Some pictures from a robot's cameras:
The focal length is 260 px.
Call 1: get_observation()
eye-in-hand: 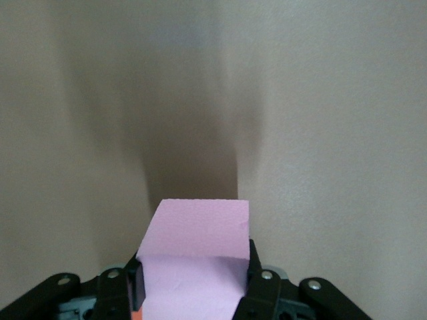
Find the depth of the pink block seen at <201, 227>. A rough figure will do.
Approximately 14 centimetres

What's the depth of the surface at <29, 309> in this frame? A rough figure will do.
Approximately 9 centimetres

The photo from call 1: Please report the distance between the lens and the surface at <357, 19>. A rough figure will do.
Approximately 17 centimetres

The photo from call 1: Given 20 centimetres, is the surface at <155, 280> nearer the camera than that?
Yep

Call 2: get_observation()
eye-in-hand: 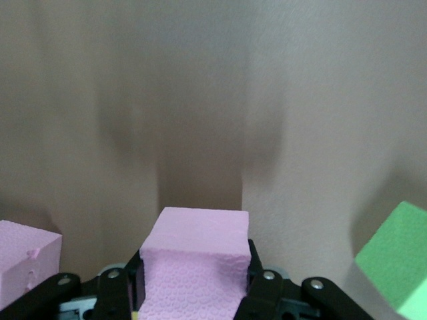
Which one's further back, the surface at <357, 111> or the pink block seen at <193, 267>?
The surface at <357, 111>

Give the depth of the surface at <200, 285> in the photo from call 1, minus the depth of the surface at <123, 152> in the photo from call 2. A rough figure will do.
-9 centimetres

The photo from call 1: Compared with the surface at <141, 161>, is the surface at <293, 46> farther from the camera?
Nope

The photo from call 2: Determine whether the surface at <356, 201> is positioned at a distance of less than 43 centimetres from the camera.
Yep

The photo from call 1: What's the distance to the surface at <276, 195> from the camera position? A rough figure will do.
Approximately 20 centimetres

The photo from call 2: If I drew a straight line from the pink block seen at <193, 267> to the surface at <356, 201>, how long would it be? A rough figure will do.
Approximately 15 centimetres

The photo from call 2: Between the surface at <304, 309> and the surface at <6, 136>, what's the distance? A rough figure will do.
Approximately 26 centimetres

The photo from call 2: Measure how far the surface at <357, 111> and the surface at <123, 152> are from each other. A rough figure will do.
Approximately 19 centimetres

